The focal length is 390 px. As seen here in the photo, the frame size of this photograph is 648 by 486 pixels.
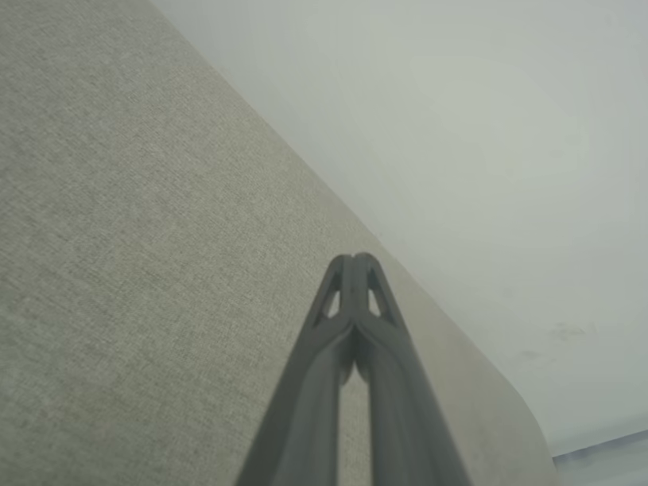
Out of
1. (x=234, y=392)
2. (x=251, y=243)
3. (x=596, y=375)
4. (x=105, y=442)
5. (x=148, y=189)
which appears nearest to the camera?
(x=105, y=442)

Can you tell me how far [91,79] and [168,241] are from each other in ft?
0.381

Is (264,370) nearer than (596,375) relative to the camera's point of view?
Yes

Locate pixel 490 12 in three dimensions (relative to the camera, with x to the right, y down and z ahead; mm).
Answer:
(215, -301, 479)

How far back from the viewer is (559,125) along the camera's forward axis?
1.790 feet

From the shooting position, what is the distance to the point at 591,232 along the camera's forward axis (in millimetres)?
638

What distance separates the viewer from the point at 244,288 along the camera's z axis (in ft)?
0.819

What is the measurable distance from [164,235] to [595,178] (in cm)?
64.4

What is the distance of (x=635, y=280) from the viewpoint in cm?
68.4

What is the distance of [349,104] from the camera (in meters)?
0.570

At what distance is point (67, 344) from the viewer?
167mm

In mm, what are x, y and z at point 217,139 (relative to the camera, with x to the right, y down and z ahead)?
(-83, -81, 316)

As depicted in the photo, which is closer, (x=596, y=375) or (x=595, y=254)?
(x=595, y=254)

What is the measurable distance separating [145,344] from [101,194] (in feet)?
0.268

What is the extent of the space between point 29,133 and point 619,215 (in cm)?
77.2

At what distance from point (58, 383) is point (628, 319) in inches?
37.04

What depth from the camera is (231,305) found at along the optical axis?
236 mm

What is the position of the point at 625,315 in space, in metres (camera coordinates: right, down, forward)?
(0.621, 0.151, 0.735)

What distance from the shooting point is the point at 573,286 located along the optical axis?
708 millimetres

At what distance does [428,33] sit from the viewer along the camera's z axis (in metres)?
0.503

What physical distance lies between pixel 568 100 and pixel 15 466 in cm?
66.3

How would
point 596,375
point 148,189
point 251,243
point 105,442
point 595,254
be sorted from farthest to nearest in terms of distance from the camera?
point 596,375 > point 595,254 > point 251,243 > point 148,189 > point 105,442

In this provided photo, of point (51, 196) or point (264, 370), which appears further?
point (264, 370)
